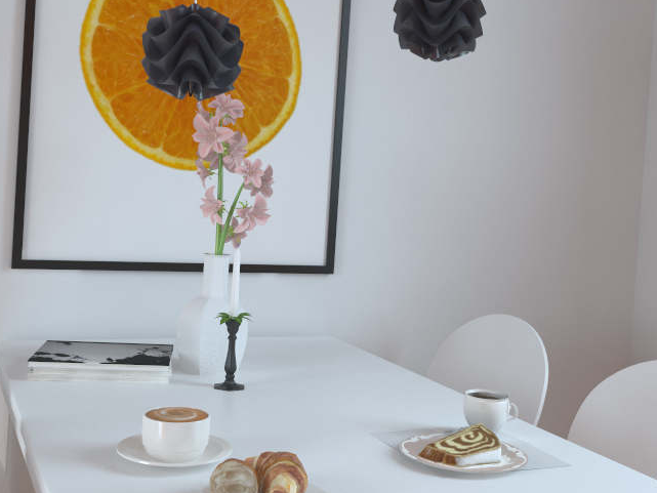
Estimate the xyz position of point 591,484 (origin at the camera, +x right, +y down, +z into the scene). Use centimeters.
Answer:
(37, 34, 129)

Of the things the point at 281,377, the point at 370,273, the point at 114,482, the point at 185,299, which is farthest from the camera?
the point at 370,273

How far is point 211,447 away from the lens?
1.33 metres

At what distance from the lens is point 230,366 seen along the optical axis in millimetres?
1734

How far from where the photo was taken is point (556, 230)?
106 inches

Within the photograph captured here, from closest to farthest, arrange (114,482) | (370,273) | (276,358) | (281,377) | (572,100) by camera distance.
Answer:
(114,482) < (281,377) < (276,358) < (370,273) < (572,100)

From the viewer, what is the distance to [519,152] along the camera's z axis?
2.62 meters

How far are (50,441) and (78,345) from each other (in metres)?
0.53

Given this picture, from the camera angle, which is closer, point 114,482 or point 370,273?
point 114,482

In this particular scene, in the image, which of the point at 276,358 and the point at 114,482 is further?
the point at 276,358

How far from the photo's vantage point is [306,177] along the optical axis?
2.35m

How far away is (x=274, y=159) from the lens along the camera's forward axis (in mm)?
2307

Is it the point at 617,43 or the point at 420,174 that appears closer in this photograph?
the point at 420,174

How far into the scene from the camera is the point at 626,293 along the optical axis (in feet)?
9.28

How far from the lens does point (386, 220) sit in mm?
2465

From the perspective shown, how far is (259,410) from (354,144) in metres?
1.00

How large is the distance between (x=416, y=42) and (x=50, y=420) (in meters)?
0.91

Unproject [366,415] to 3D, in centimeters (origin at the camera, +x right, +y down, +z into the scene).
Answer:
(7, 29, 160)

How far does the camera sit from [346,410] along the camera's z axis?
1.63m

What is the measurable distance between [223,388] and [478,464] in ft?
1.85

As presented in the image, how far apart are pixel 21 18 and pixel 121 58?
24 centimetres

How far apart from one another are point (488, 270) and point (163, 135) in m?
1.01

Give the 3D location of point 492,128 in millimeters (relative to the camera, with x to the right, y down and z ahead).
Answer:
(469, -337, 2575)
